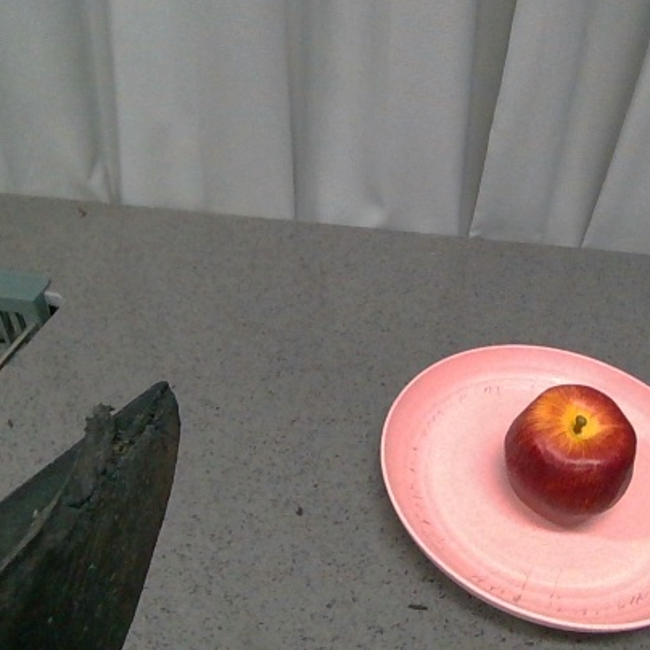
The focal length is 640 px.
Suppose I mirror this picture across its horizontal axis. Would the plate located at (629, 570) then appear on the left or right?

right

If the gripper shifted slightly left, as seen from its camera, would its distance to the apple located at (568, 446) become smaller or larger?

larger

